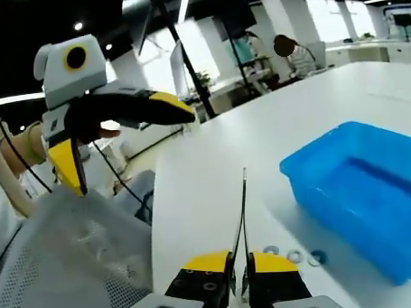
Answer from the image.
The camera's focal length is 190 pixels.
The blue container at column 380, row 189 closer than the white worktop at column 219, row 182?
Yes.
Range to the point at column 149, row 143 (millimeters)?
~4333 mm.
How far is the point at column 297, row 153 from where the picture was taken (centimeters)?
~18.3 cm.
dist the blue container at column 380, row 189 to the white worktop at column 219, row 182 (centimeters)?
~23.9 cm.
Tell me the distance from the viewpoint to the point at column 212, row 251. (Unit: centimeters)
~18.9 cm.
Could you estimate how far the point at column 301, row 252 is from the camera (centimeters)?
~13.7 cm.
